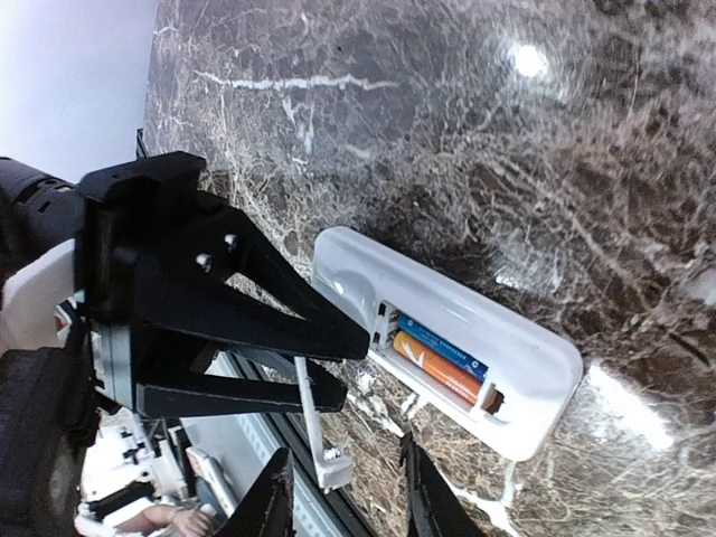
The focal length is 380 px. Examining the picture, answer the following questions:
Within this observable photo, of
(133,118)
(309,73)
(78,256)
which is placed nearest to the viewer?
(78,256)

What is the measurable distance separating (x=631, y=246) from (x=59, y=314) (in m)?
0.18

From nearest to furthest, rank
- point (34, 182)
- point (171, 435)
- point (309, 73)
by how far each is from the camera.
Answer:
1. point (34, 182)
2. point (309, 73)
3. point (171, 435)

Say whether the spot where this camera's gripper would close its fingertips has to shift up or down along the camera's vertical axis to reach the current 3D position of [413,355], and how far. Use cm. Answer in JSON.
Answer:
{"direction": "up", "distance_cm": 1.9}

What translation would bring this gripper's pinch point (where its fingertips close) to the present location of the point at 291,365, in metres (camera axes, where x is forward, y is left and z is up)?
(0.051, 0.022, 0.015)

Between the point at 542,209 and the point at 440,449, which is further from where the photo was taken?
the point at 440,449

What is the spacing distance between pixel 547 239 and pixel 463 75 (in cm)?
6.6

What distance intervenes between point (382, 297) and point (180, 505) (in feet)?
3.17

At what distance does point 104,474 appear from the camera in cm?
270.1

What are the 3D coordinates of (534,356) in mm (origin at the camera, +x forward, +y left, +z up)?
(106, -57, -27)

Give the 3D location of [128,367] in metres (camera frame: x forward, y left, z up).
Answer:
(0.113, 0.075, -0.034)

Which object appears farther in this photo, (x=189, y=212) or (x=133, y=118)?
(x=133, y=118)

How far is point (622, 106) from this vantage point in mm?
84

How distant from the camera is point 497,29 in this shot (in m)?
0.11

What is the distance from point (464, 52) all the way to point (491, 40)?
0.01 metres

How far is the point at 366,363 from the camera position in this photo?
0.20 m

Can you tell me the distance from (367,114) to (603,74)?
4.10 inches

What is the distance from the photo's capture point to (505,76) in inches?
4.39

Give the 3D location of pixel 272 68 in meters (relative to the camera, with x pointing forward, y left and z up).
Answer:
(0.220, 0.048, 0.128)

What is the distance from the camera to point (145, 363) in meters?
0.12

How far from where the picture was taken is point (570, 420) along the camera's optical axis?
0.373 feet

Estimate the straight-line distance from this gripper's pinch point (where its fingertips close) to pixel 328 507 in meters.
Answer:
0.23

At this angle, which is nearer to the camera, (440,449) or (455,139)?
(455,139)

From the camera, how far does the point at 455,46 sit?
0.402ft

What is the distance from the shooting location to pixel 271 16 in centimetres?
21.1

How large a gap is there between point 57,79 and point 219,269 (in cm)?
61.6

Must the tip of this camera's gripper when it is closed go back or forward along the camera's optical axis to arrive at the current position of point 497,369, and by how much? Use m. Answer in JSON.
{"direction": "forward", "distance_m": 0.020}
